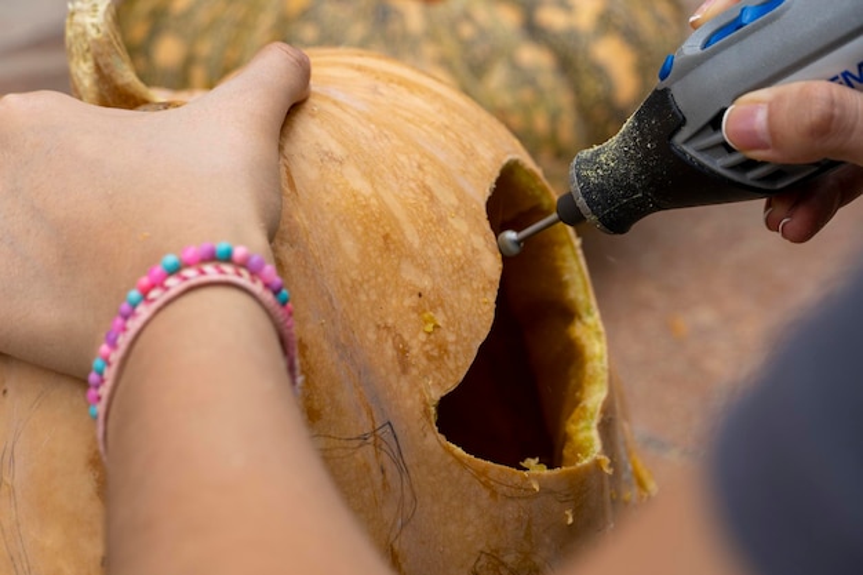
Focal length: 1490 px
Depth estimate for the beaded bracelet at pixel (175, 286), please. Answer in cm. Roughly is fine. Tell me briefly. The beaded bracelet at pixel (175, 286) sits about 41 cm away.
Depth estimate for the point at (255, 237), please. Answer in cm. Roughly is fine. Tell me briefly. The point at (255, 237) sits about 43 cm away.
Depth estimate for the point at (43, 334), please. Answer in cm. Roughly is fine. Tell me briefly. The point at (43, 334) sits about 44 cm away.
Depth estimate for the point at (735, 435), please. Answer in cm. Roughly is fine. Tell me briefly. The point at (735, 435) sits about 39 cm away.
